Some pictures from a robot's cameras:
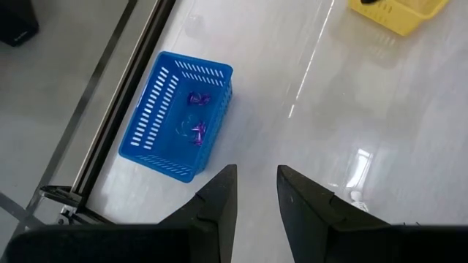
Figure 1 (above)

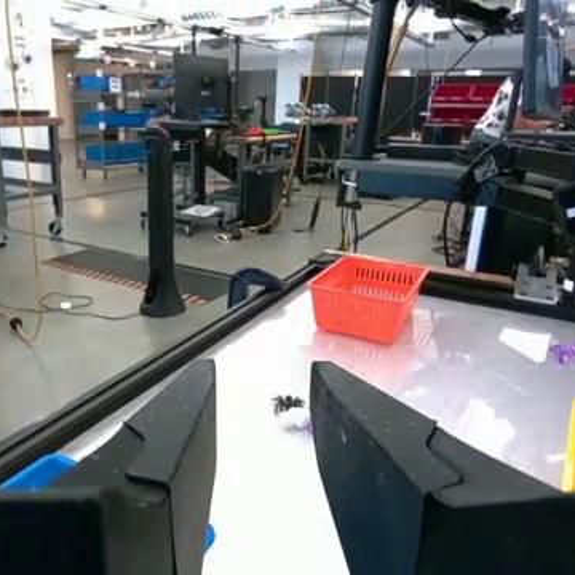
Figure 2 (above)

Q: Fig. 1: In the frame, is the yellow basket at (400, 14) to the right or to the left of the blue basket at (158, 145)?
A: right
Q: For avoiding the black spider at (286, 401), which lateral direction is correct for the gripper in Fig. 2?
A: left
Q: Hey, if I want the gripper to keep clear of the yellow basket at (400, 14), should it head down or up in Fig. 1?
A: down
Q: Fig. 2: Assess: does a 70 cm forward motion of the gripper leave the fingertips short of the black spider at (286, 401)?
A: No.
